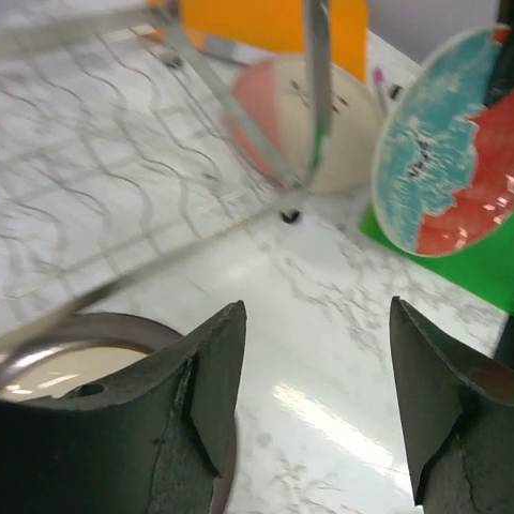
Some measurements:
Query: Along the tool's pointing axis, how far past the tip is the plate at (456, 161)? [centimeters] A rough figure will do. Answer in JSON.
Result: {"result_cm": 26}
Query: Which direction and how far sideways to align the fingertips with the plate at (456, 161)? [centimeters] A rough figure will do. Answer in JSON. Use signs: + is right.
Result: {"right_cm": 14}
